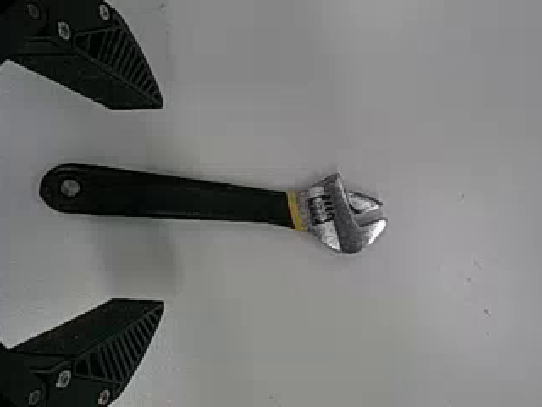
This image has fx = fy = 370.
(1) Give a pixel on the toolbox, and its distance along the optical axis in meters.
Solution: I can't spot any toolbox.
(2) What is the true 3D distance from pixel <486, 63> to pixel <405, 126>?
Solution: The distance is about 0.091 m.
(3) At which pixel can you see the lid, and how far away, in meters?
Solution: This photo doesn't show any lid.
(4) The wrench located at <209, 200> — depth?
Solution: Somewhere near 0.203 m.
